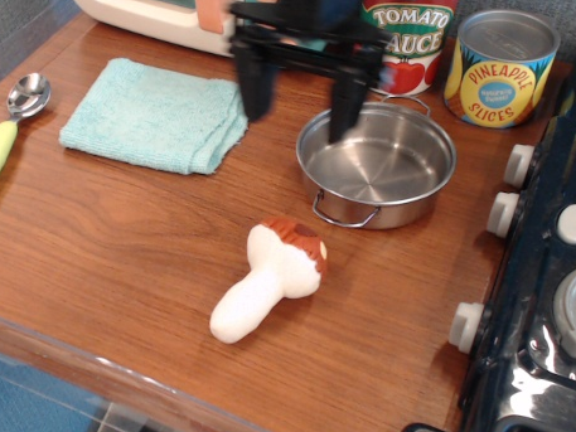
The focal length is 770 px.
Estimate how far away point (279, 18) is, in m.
0.425
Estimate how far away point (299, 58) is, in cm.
44.0
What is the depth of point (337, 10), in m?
0.425
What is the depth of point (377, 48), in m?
0.408
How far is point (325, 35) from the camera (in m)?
0.416
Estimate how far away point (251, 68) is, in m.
0.451
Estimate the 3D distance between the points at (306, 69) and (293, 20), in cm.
3.2
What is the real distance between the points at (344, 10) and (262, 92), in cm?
7.0
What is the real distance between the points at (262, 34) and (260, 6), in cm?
1.6
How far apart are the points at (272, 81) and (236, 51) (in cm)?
3.6
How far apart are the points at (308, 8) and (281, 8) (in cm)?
1.7
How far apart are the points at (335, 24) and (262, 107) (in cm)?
7.4
